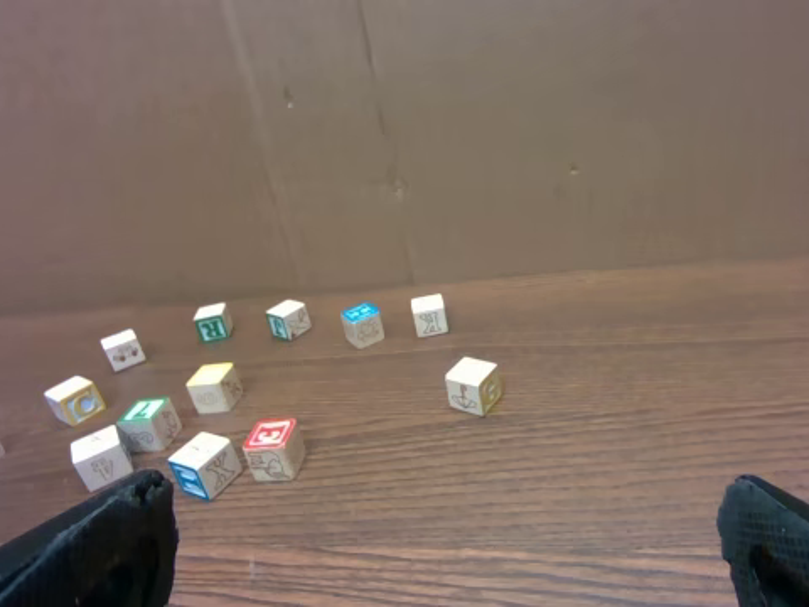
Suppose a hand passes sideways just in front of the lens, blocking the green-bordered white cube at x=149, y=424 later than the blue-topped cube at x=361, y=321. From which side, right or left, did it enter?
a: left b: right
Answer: b
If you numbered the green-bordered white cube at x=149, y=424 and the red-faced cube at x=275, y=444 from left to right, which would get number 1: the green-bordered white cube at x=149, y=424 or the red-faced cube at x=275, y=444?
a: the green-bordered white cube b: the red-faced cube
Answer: a
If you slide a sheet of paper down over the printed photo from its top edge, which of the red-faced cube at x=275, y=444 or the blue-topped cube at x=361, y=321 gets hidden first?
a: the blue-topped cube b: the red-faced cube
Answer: a
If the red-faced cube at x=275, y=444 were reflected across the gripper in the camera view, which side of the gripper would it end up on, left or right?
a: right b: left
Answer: a
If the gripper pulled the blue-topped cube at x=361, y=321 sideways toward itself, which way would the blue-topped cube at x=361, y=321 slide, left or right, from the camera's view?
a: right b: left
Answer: a
